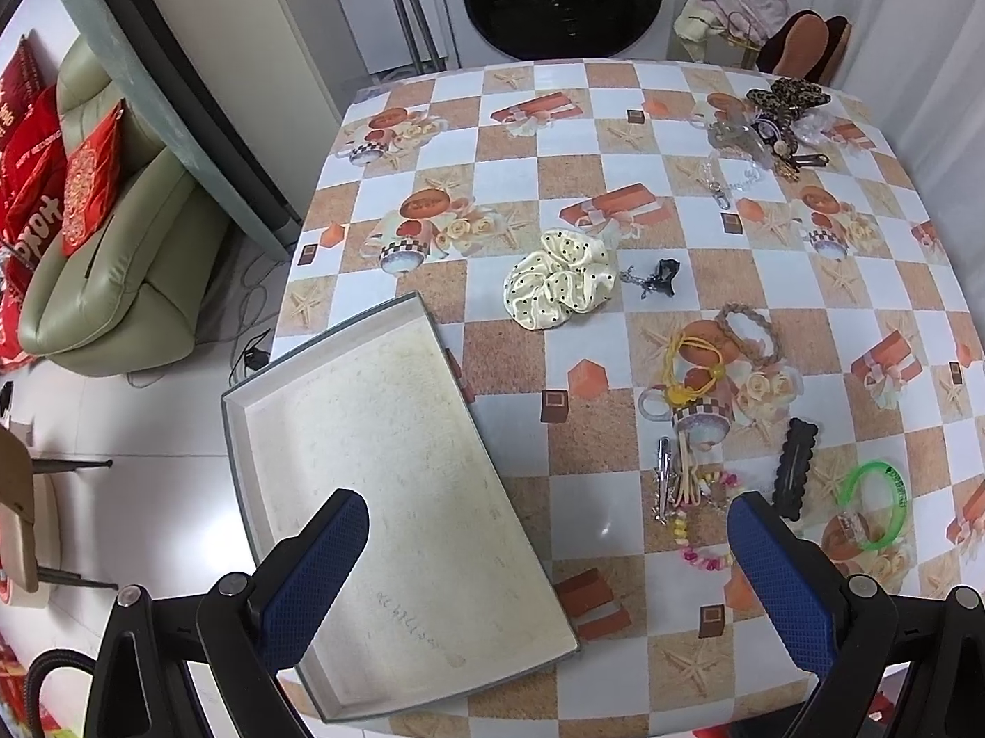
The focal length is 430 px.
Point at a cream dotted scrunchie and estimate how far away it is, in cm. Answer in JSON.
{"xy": [569, 275], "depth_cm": 33.6}
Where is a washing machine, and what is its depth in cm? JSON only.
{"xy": [593, 5], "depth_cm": 77.7}
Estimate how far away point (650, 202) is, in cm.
38.9
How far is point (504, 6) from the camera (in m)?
0.772
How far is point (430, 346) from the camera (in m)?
0.348
